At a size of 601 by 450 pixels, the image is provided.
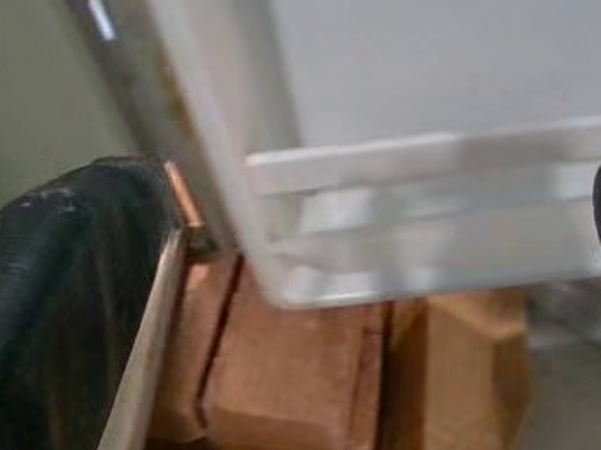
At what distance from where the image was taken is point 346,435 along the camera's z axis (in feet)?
1.688

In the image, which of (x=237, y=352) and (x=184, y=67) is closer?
(x=184, y=67)

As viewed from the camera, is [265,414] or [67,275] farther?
[265,414]

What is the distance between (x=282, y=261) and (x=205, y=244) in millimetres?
157

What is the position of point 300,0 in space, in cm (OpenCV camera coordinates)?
(0.0, -10.6, 32.9)

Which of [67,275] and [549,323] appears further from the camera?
[549,323]

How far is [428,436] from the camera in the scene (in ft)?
1.885

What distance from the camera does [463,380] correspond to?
0.616 m

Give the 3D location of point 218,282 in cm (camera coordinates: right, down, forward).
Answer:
(-5.8, 4.1, 52.3)

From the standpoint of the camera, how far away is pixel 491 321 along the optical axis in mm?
662

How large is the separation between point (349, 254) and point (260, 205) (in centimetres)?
7.3

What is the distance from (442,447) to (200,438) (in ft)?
0.620

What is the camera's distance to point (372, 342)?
0.575m

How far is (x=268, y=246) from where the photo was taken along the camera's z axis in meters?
0.349

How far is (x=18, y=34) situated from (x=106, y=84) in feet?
0.155

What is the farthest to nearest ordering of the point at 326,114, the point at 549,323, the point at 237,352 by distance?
the point at 549,323, the point at 237,352, the point at 326,114

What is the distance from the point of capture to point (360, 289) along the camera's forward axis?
0.378 meters

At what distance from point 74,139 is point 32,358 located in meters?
0.357

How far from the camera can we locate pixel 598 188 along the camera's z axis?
0.104 m

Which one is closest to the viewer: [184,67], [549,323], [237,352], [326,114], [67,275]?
[67,275]

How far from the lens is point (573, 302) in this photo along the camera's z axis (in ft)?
2.326

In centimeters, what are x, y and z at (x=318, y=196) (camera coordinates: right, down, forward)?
(1.0, -1.5, 36.8)

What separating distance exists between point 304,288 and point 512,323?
36.1cm
